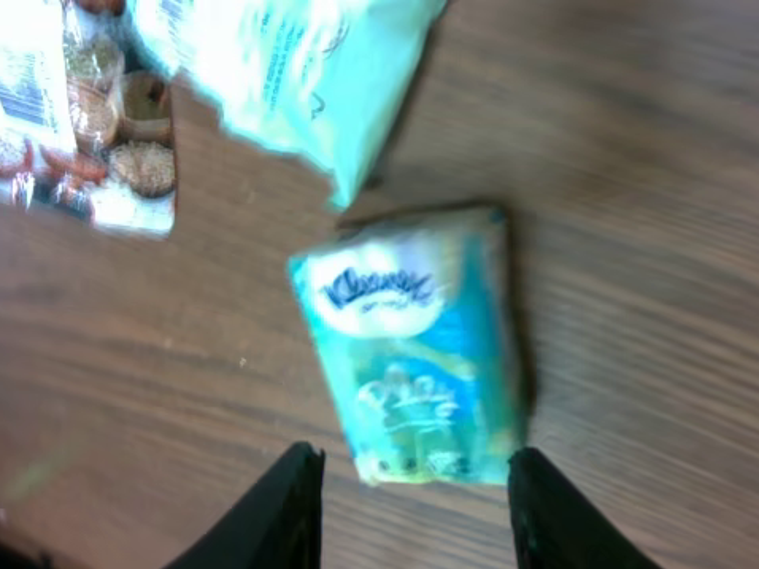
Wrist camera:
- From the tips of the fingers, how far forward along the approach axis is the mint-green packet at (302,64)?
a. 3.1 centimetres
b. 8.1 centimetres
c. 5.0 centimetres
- c. 5.0 centimetres
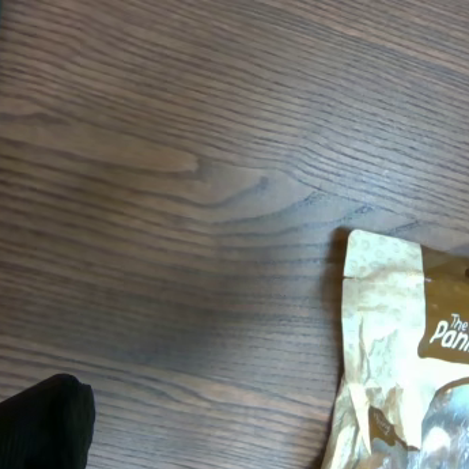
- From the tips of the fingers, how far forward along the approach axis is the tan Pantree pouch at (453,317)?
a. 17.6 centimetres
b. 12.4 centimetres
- b. 12.4 centimetres
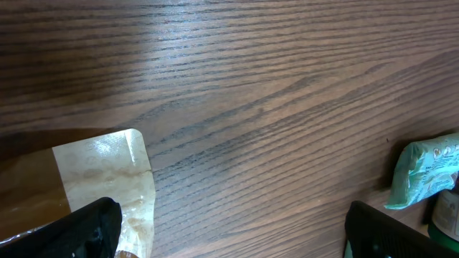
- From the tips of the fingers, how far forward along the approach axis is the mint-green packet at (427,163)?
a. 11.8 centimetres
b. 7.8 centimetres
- a. 11.8 centimetres
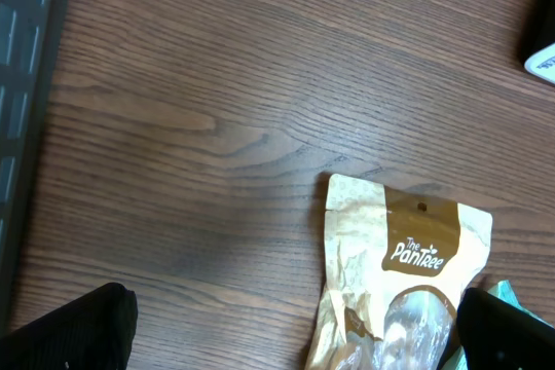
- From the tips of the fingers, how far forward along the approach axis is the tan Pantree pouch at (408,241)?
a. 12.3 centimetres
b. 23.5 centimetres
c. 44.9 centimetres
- a. 12.3 centimetres
